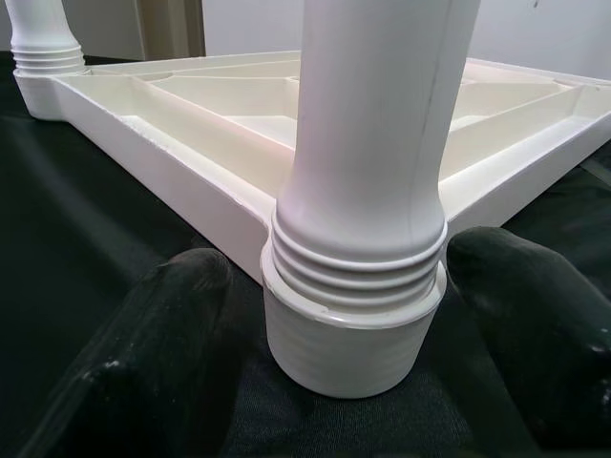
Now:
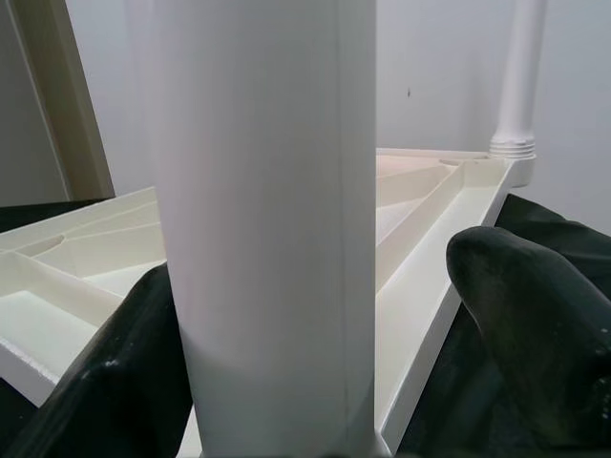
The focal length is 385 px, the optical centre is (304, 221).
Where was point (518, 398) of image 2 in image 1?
on the gripper
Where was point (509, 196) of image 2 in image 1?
out of view
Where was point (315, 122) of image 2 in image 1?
out of view
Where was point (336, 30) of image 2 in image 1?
out of view
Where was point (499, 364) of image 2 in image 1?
on the gripper
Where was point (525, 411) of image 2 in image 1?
on the gripper
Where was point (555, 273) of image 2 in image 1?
on the gripper
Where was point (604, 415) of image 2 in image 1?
on the gripper
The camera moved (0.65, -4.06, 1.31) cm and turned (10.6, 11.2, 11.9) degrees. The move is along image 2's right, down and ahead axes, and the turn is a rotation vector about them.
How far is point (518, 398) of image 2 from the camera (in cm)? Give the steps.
In image 1: it moves with the camera, so can't triangulate
Estimated depth ≈ 7.3 cm
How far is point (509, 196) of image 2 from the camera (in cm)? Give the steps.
In image 1: out of view, so can't triangulate
Estimated depth ≈ 36.6 cm
